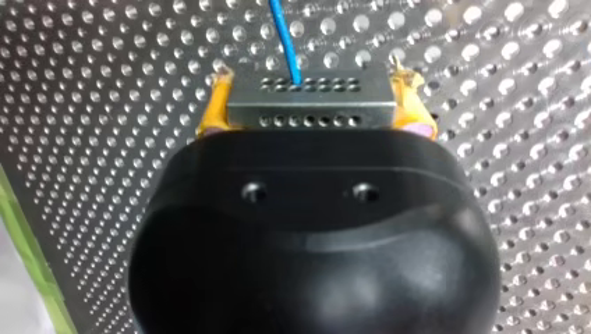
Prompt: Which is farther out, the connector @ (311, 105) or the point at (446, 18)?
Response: the point at (446, 18)

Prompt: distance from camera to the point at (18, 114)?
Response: 38.2 cm

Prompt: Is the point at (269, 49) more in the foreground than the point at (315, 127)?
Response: no

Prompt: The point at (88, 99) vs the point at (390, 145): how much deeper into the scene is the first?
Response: 25.9 cm

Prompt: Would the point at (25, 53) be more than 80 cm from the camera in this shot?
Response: no

